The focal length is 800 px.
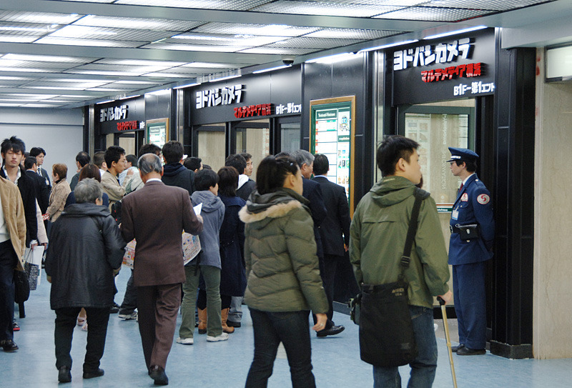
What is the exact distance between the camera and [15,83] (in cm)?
1376

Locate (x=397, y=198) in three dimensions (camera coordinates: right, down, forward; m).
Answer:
(0.56, 0.02, 3.97)

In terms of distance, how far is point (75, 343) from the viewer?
7.09m

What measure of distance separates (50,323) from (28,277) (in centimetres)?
90

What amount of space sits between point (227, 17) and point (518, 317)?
350 cm

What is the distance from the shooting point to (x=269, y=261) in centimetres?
402

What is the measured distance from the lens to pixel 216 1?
6113mm

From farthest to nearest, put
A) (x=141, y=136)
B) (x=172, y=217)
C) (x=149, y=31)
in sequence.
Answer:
(x=141, y=136) → (x=149, y=31) → (x=172, y=217)

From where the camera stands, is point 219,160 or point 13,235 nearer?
point 13,235

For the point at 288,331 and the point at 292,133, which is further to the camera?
the point at 292,133

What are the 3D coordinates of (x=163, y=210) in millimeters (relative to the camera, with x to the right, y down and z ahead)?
(-843, 113, 5488)

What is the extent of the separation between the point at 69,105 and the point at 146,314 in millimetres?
14735

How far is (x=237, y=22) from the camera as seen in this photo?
7.03 m

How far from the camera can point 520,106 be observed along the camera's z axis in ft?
21.3

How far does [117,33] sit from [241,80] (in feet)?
14.0

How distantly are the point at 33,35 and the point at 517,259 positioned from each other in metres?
5.30

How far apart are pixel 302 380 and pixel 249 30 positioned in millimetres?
4447

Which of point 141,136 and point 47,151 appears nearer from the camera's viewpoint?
point 141,136

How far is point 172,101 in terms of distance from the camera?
14.1 meters

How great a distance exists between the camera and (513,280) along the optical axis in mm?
6594

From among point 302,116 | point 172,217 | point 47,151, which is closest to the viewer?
point 172,217

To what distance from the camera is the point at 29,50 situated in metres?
9.30

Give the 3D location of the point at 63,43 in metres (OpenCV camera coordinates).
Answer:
(-2.47, -1.67, 8.88)
